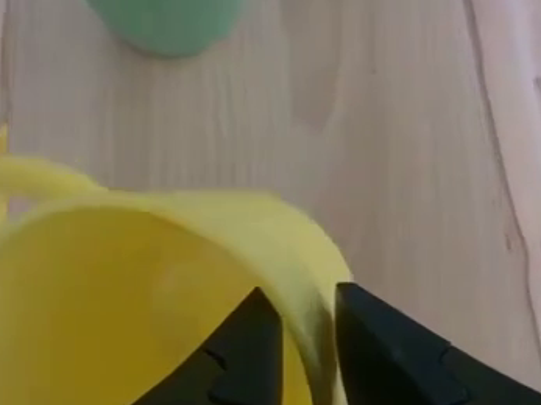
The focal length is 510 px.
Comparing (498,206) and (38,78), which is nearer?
(38,78)

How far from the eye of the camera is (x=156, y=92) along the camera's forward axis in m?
0.21

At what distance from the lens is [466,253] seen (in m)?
0.20

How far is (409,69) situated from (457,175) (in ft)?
0.17

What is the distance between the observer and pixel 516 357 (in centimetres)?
33.9

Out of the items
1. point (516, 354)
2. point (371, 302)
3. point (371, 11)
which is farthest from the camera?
point (516, 354)

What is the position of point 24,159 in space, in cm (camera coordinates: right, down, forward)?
(-9.8, -1.7, 20.2)

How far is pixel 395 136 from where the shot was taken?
0.21m

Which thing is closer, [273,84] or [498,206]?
[273,84]

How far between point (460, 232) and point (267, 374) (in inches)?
6.22

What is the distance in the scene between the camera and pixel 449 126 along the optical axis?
0.22 metres

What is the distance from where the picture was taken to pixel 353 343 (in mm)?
91

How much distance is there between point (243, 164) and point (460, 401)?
0.16 m

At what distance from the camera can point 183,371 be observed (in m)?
0.07

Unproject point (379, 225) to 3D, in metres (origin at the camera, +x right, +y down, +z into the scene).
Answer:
(0.044, 0.009, 0.204)

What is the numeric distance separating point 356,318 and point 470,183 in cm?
14.2

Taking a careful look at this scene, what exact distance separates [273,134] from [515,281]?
235 mm

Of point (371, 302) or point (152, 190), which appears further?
point (152, 190)

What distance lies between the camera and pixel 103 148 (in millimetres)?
205

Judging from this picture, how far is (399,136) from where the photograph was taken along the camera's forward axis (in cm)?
21.4

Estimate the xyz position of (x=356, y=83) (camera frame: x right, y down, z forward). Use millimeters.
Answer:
(37, -51, 219)

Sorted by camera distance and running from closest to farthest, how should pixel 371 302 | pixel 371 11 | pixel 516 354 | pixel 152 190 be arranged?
pixel 371 302 → pixel 152 190 → pixel 371 11 → pixel 516 354
